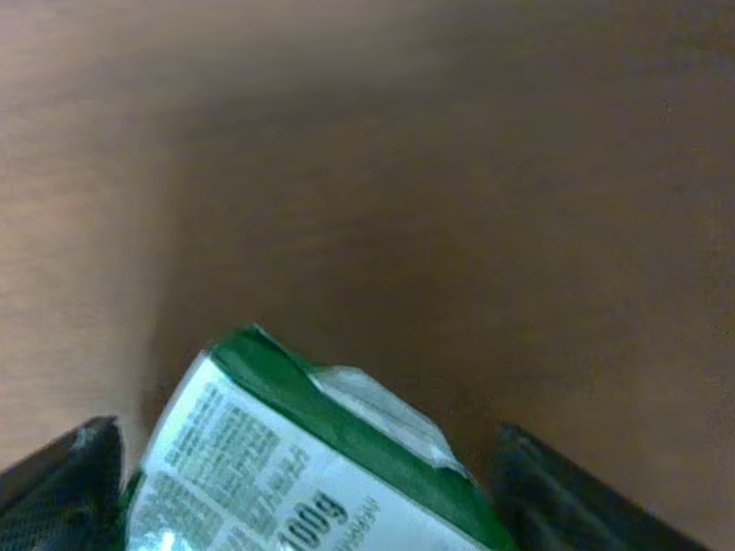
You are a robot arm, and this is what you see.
Seen from the wrist camera, the packet at (306, 459) is offset from the fingertips by 0.1 cm to the right.
